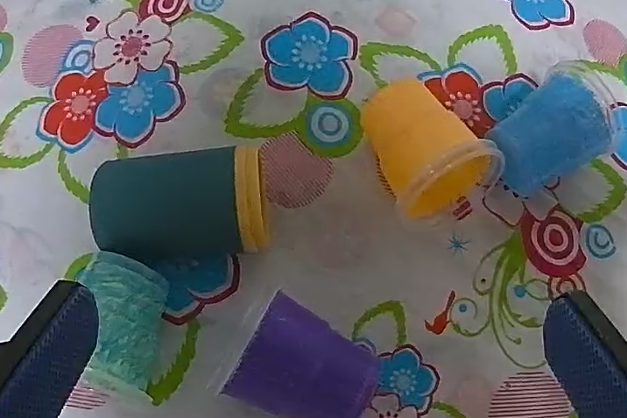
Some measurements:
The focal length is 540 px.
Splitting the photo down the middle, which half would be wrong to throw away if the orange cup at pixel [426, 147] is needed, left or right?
right
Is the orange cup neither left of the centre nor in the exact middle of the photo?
yes
